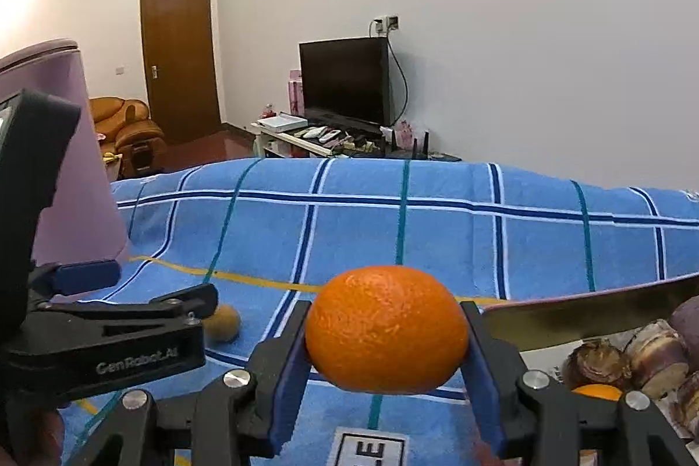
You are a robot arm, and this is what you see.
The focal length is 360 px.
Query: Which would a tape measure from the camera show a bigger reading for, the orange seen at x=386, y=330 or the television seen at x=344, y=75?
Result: the television
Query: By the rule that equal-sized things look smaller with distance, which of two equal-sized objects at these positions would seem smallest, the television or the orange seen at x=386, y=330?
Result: the television
